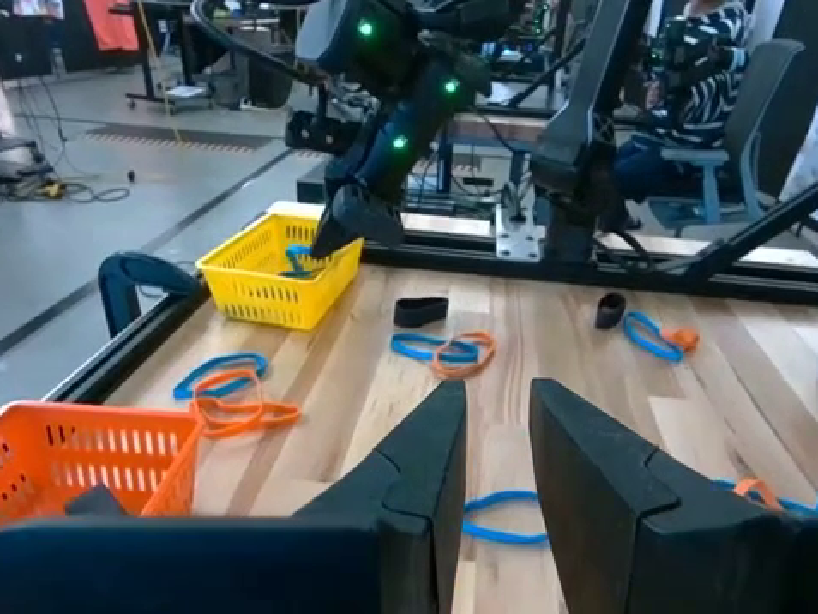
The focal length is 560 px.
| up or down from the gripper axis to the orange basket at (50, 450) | down |
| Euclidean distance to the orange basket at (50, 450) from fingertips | 0.321 m |
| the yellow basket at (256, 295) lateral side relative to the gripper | left |
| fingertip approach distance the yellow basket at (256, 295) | 0.364 m |
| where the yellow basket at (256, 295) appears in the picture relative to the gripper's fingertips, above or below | above |
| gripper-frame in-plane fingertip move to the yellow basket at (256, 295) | left by 0.184 m, down by 0.099 m |
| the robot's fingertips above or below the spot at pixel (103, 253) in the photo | below |
